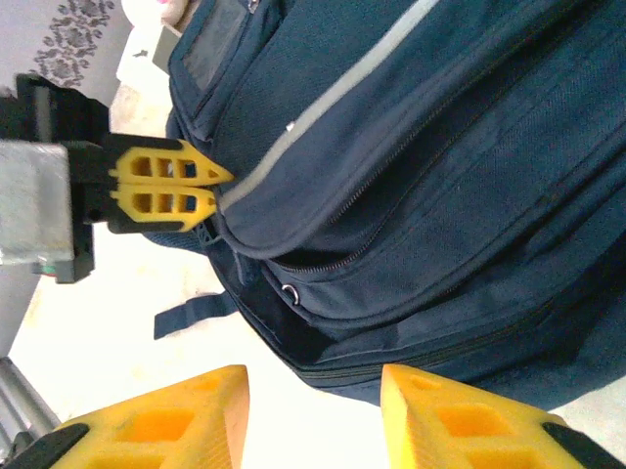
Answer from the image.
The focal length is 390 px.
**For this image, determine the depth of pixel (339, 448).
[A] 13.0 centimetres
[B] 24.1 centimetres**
[B] 24.1 centimetres

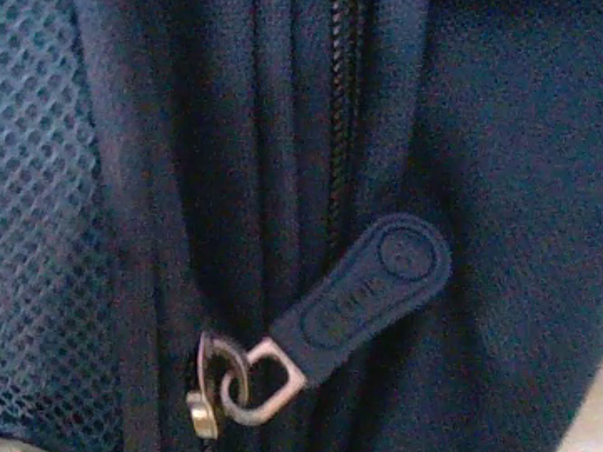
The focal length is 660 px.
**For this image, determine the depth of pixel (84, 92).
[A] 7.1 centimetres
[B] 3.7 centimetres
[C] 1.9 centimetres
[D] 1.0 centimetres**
[A] 7.1 centimetres

